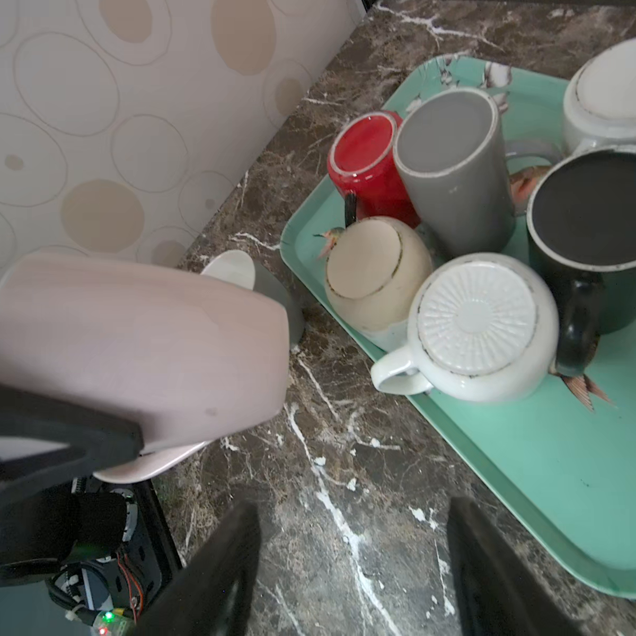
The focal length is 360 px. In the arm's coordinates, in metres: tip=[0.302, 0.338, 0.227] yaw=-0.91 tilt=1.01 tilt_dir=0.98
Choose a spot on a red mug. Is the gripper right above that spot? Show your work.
Red mug: at (362, 168)
Where the gripper would land: (481, 510)
Error right in the image ≈ -0.045 m
Error up in the image ≈ 0.255 m
Image right, in the arm's axes = (cos(yaw), sin(yaw)) = (cos(-0.91), sin(-0.91)) = (0.614, -0.790)
Image up, in the arm's axes = (-sin(yaw), cos(yaw)) = (0.790, 0.614)
Move = error right · image right + error up · image up = -0.045 · (0.614, -0.790) + 0.255 · (0.790, 0.614) = (0.174, 0.192) m
Goal = tip + move = (0.302, 0.338) + (0.174, 0.192) = (0.476, 0.530) m
Distance to move = √(0.174² + 0.192²) = 0.259 m
Lined up (within 0.02 m)? 0.259 ≥ 0.02, so no
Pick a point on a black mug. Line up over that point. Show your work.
Black mug: at (614, 202)
Where the gripper would land: (481, 510)
Error right in the image ≈ 0.113 m
Error up in the image ≈ 0.145 m
Image right, in the arm's axes = (cos(yaw), sin(yaw)) = (cos(-0.91), sin(-0.91)) = (0.614, -0.790)
Image up, in the arm's axes = (-sin(yaw), cos(yaw)) = (0.790, 0.614)
Move = error right · image right + error up · image up = 0.113 · (0.614, -0.790) + 0.145 · (0.790, 0.614) = (0.184, 0.000) m
Goal = tip + move = (0.302, 0.338) + (0.184, 0.000) = (0.486, 0.338) m
Distance to move = √(0.184² + 0.000²) = 0.184 m
Lined up before the move (within 0.02 m)? 0.184 ≥ 0.02, so no
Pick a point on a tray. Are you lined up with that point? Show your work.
Tray: at (631, 484)
Where the gripper would land: (481, 510)
Error right in the image ≈ 0.096 m
Error up in the image ≈ 0.013 m
Image right, in the arm's axes = (cos(yaw), sin(yaw)) = (cos(-0.91), sin(-0.91)) = (0.614, -0.790)
Image up, in the arm's axes = (-sin(yaw), cos(yaw)) = (0.790, 0.614)
Move = error right · image right + error up · image up = 0.096 · (0.614, -0.790) + 0.013 · (0.790, 0.614) = (0.069, -0.068) m
Goal = tip + move = (0.302, 0.338) + (0.069, -0.068) = (0.371, 0.270) m
Distance to move = √(0.069² + (-0.068)²) = 0.097 m
Lined up (within 0.02 m)? 0.097 ≥ 0.02, so no
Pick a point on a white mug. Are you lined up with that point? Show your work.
White mug: at (483, 323)
Where the gripper would land: (481, 510)
Error right in the image ≈ 0.032 m
Error up in the image ≈ 0.097 m
Image right, in the arm's axes = (cos(yaw), sin(yaw)) = (cos(-0.91), sin(-0.91)) = (0.614, -0.790)
Image up, in the arm's axes = (-sin(yaw), cos(yaw)) = (0.790, 0.614)
Move = error right · image right + error up · image up = 0.032 · (0.614, -0.790) + 0.097 · (0.790, 0.614) = (0.096, 0.034) m
Goal = tip + move = (0.302, 0.338) + (0.096, 0.034) = (0.398, 0.372) m
Distance to move = √(0.096² + 0.034²) = 0.102 m
Lined up (within 0.02 m)? 0.102 ≥ 0.02, so no
